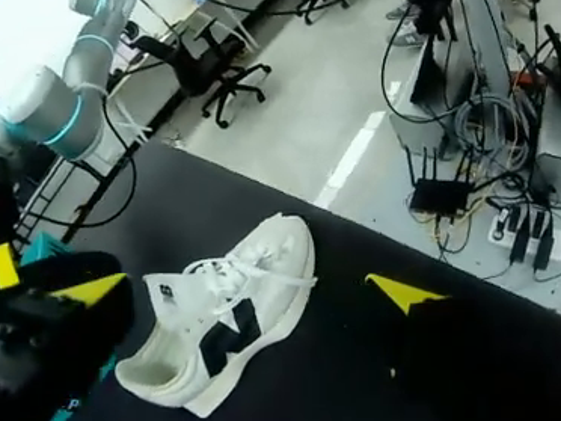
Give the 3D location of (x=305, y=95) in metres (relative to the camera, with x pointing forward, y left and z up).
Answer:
(1.972, -0.173, 0.738)

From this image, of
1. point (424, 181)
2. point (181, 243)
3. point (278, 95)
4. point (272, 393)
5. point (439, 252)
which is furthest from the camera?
point (278, 95)

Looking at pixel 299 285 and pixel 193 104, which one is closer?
pixel 299 285

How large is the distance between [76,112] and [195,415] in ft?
1.588

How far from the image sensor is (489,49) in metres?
0.641

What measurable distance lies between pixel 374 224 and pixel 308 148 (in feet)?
2.360

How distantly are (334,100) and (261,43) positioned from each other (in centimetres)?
159.1

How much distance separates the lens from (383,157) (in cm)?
136.9

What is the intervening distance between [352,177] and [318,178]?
18.0 cm

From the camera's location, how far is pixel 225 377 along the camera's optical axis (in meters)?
0.329

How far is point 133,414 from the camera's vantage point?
381 millimetres

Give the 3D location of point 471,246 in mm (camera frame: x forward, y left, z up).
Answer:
(849, -588, -127)

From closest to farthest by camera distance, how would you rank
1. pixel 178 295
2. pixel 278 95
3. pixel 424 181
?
1. pixel 178 295
2. pixel 424 181
3. pixel 278 95

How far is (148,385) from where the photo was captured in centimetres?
28.9

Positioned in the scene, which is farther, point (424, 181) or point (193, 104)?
point (193, 104)

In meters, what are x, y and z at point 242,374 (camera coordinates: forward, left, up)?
(0.349, 0.040, -0.202)

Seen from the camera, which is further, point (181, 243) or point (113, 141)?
point (113, 141)

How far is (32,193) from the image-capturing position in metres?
2.199

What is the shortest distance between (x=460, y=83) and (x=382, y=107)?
0.623 metres

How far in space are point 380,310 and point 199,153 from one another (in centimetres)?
238.8

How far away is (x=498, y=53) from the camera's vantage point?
637mm

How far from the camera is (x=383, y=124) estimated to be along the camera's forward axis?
1.472 metres

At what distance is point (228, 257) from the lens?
13.75 inches
